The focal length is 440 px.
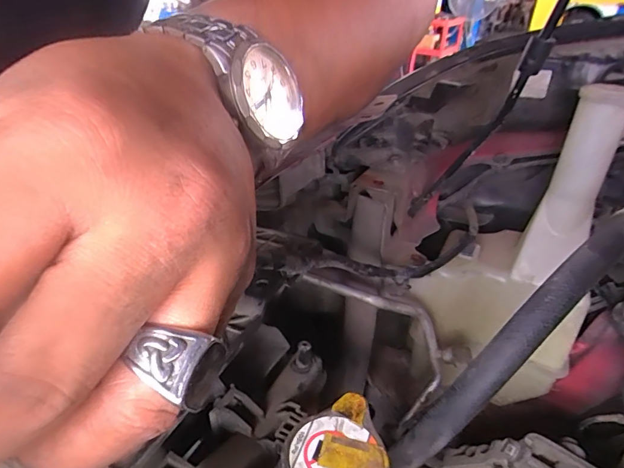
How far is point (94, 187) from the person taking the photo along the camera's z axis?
8.5cm

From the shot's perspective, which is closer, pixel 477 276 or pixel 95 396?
pixel 95 396

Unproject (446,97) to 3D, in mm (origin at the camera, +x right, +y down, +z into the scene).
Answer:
(120, -122, 390)

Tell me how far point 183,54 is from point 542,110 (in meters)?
0.41

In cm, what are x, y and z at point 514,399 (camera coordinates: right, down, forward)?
(21.4, 17.5, 46.4)

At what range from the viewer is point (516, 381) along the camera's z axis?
1.488ft

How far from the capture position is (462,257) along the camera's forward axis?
43.1 cm

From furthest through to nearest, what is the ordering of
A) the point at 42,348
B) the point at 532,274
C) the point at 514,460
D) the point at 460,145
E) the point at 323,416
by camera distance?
the point at 460,145 > the point at 532,274 > the point at 514,460 > the point at 323,416 > the point at 42,348

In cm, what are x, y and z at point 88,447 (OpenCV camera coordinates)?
(-4.9, 4.7, 9.5)

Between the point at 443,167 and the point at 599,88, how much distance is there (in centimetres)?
16.3

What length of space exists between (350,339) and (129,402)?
41.5 cm

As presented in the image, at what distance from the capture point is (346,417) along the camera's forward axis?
19.1 centimetres

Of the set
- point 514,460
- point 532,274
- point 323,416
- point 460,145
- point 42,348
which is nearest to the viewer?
point 42,348

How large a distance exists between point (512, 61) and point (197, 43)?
364 millimetres

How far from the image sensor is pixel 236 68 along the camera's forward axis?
5.56 inches

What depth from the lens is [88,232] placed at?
0.291 feet

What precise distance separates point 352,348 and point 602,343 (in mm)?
295

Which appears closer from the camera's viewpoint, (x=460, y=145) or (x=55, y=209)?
(x=55, y=209)

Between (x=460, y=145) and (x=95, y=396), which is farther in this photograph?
(x=460, y=145)

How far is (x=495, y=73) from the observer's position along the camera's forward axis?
42.0cm

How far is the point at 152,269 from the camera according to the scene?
9.1cm

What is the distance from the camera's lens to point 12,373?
80 millimetres

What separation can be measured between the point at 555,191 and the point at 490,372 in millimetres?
208
